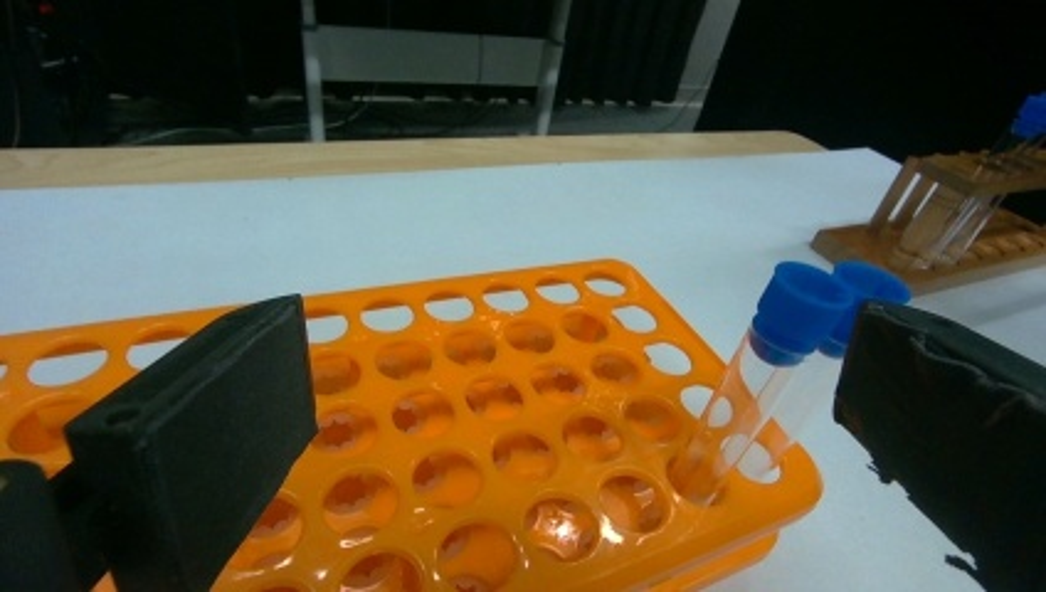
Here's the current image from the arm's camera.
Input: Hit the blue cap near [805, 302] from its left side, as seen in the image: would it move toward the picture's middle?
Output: no
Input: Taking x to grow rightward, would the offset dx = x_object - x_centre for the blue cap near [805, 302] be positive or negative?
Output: positive
